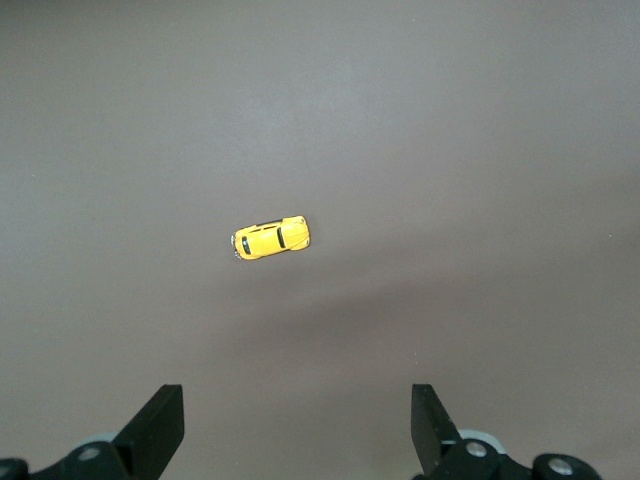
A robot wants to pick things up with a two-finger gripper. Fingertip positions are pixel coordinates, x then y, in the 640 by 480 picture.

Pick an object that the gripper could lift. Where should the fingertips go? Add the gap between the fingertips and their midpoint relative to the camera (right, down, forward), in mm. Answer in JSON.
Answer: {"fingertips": [[266, 215], [274, 259]], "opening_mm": 64, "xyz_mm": [-75, -9, 557]}

